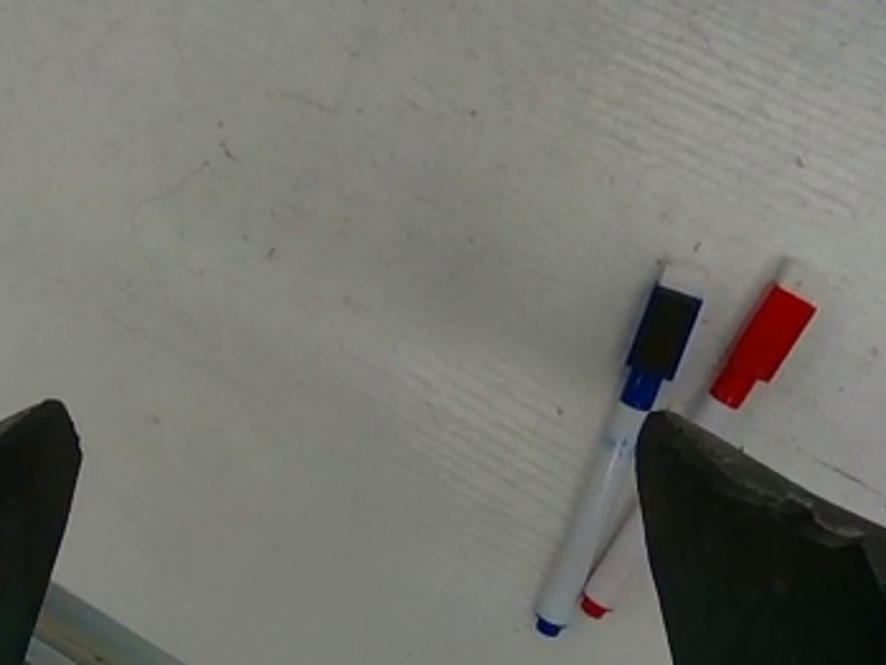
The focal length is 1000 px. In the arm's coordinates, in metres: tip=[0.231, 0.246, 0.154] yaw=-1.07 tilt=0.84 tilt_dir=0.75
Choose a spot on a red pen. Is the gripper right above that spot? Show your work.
Red pen: pixel (765, 346)
Where the gripper would land: (499, 344)
Offset right in the picture ≈ 0.070 m
Offset up in the picture ≈ 0.004 m
Picture right, in the arm's axes = (cos(yaw), sin(yaw)) = (cos(-1.07), sin(-1.07)) = (0.480, -0.877)
Picture up, in the arm's axes = (-sin(yaw), cos(yaw)) = (0.877, 0.480)
Move = offset right · picture right + offset up · picture up = 0.070 · (0.480, -0.877) + 0.004 · (0.877, 0.480) = (0.037, -0.059) m
Goal = tip + move = (0.231, 0.246) + (0.037, -0.059) = (0.268, 0.187) m
Length of the move = √(0.037² + (-0.059)²) = 0.070 m
Lined up (within 0.02 m)? 0.070 ≥ 0.02, so no
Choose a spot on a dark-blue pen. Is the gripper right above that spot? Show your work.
Dark-blue pen: pixel (613, 488)
Where the gripper would land: (499, 344)
Offset right in the picture ≈ 0.033 m
Offset up in the picture ≈ -0.039 m
Picture right, in the arm's axes = (cos(yaw), sin(yaw)) = (cos(-1.07), sin(-1.07)) = (0.480, -0.877)
Picture up, in the arm's axes = (-sin(yaw), cos(yaw)) = (0.877, 0.480)
Move = offset right · picture right + offset up · picture up = 0.033 · (0.480, -0.877) + (-0.039) · (0.877, 0.480) = (-0.018, -0.048) m
Goal = tip + move = (0.231, 0.246) + (-0.018, -0.048) = (0.213, 0.198) m
Length of the move = √((-0.018)² + (-0.048)²) = 0.051 m
Lined up (within 0.02 m)? 0.051 ≥ 0.02, so no
